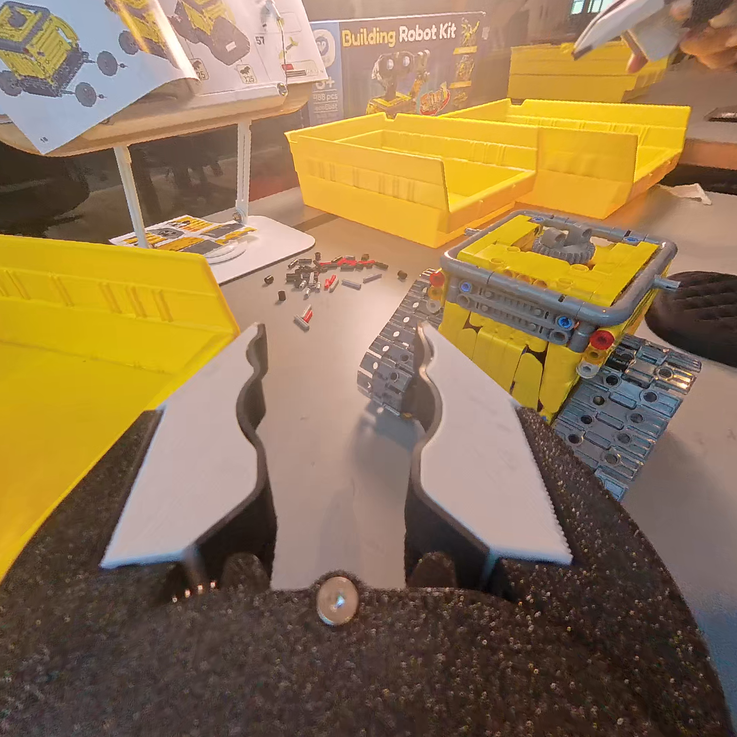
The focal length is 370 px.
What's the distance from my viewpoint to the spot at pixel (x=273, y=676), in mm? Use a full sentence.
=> The photo places the spot at pixel (x=273, y=676) at a depth of 45 mm.
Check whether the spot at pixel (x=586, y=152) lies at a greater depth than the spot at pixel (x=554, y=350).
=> Yes
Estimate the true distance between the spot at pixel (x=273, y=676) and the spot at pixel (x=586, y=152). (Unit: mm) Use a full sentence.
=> distance from the spot at pixel (x=273, y=676) to the spot at pixel (x=586, y=152) is roughly 603 mm
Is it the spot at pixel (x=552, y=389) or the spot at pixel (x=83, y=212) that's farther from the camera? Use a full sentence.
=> Between the spot at pixel (x=83, y=212) and the spot at pixel (x=552, y=389), the one that lies farther from the camera is the spot at pixel (x=83, y=212).
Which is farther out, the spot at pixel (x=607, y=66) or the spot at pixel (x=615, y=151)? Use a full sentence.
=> Of the spot at pixel (x=607, y=66) and the spot at pixel (x=615, y=151), the one farther from the camera is the spot at pixel (x=607, y=66).
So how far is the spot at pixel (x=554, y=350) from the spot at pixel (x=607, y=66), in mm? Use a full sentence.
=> From the spot at pixel (x=554, y=350) to the spot at pixel (x=607, y=66) it is 1000 mm.
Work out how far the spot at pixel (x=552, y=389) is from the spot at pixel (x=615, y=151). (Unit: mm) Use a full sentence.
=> Taking depth into account, the spot at pixel (x=552, y=389) and the spot at pixel (x=615, y=151) are 433 mm apart.
